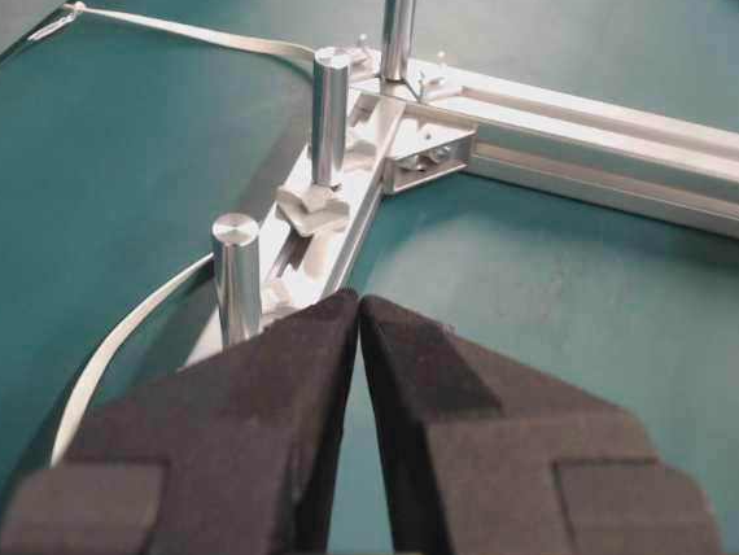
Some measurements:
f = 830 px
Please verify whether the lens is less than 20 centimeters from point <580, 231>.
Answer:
No.
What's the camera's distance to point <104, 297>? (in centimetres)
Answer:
From where the picture was taken, point <104, 297> is about 29 centimeters away.
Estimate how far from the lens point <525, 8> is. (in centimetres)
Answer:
Point <525, 8> sits 45 centimeters from the camera.
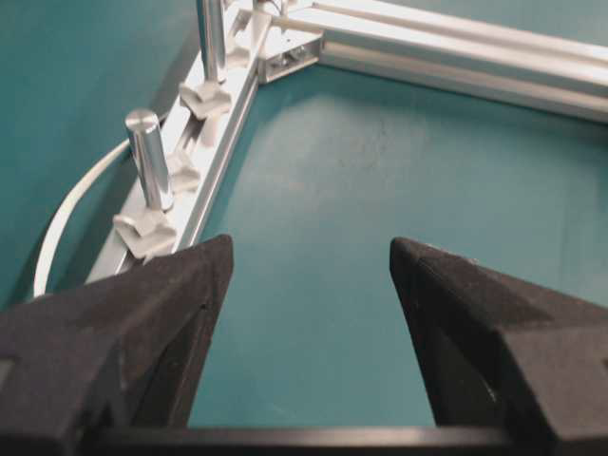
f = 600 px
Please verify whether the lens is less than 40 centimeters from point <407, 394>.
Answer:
Yes.
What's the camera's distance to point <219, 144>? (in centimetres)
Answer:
From where the picture was taken, point <219, 144> is about 29 centimeters away.
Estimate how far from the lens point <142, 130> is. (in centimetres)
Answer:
Point <142, 130> sits 22 centimeters from the camera.
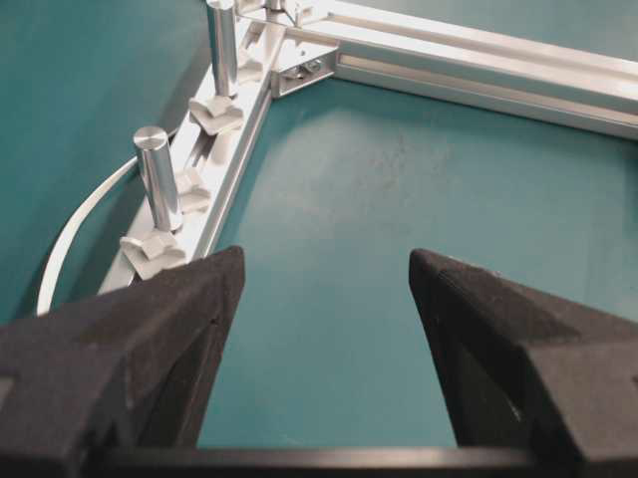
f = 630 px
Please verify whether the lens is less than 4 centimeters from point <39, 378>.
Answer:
No.
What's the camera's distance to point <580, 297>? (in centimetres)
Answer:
From where the picture was taken, point <580, 297> is about 29 centimeters away.
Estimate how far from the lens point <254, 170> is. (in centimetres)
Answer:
Point <254, 170> sits 32 centimeters from the camera.
